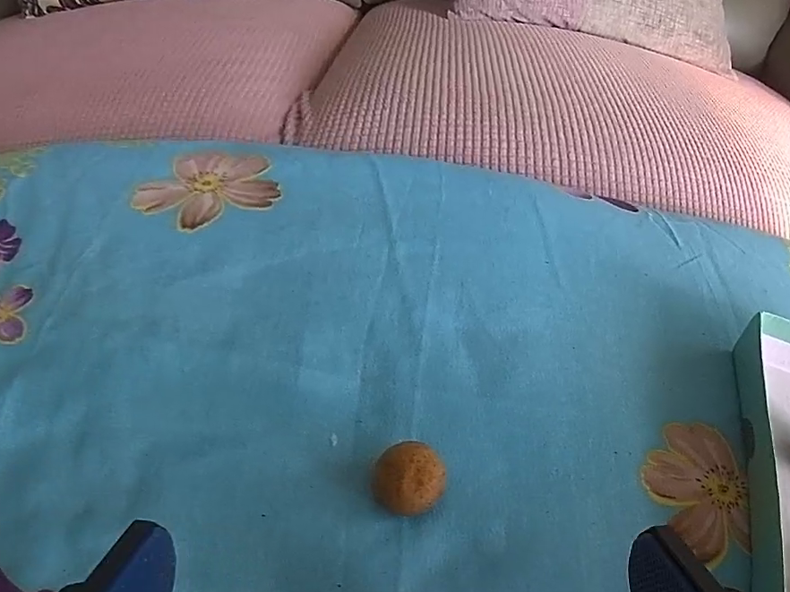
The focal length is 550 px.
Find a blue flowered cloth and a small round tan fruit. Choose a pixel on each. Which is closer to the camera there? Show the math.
Blue flowered cloth: at (62, 345), depth ~ 21.8 cm
Small round tan fruit: at (410, 475), depth ~ 18.2 cm
Compare the depths: 18.2 < 21.8
Answer: small round tan fruit
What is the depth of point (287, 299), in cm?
25.0
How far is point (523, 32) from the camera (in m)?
0.55
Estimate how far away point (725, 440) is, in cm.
22.5
